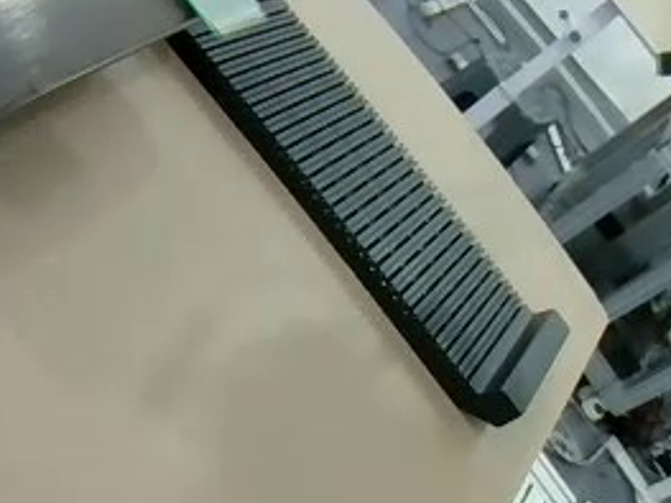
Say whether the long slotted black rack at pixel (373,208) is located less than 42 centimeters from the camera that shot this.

nope

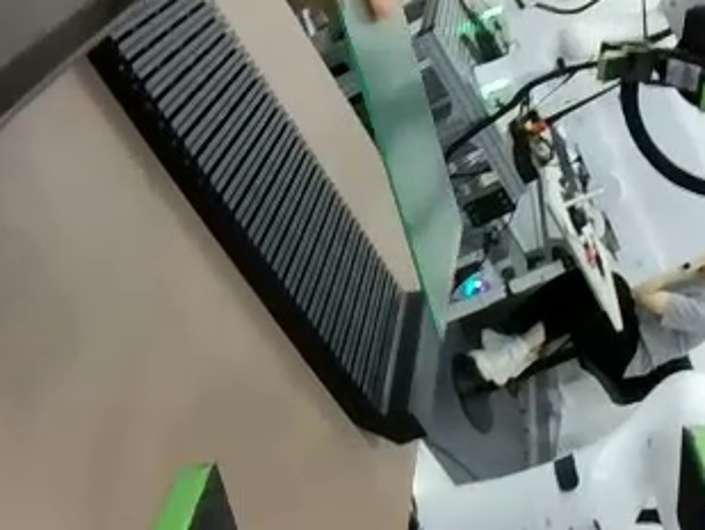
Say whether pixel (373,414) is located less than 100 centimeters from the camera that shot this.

yep

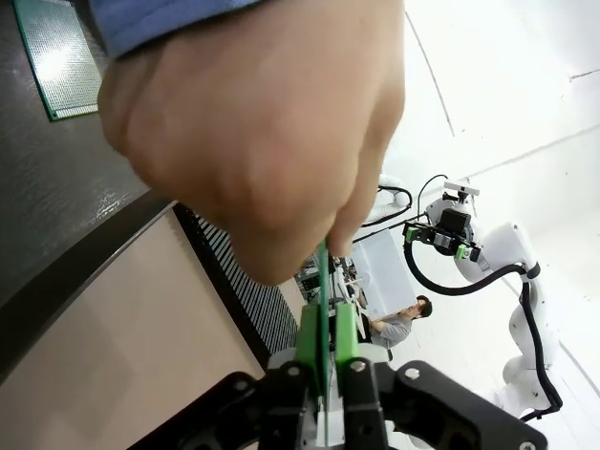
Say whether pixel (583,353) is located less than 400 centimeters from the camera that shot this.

yep

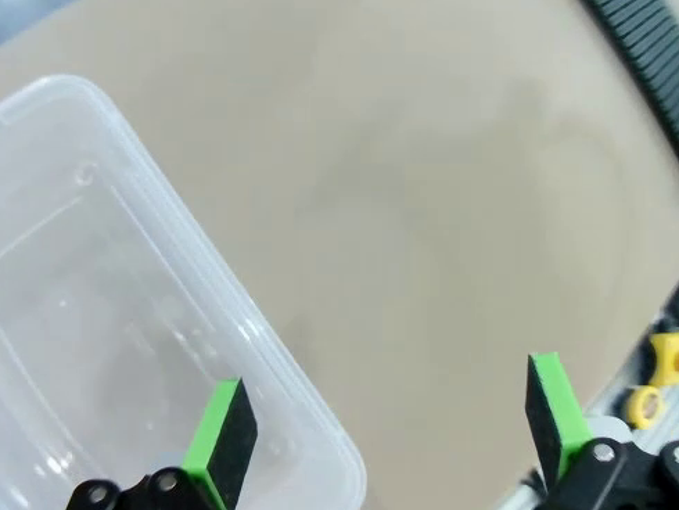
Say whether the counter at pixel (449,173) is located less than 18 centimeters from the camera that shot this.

nope

